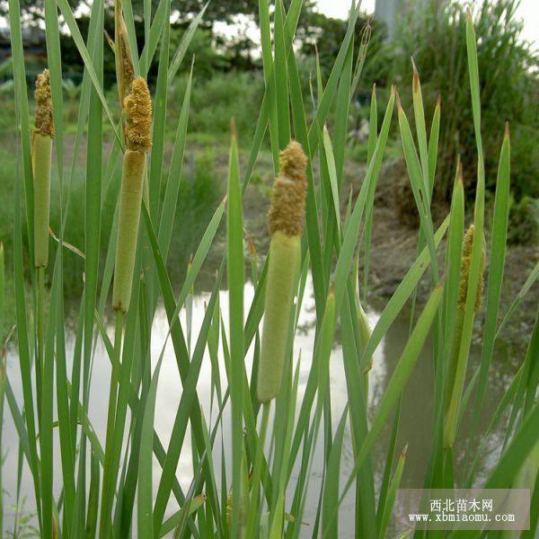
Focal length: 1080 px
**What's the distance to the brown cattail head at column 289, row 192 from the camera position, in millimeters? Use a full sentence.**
The brown cattail head at column 289, row 192 has a depth from the camera of 996 mm.

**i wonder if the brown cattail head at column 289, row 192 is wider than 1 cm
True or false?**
True.

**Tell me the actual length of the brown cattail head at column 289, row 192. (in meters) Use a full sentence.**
The actual length of the brown cattail head at column 289, row 192 is close to 0.085 m.

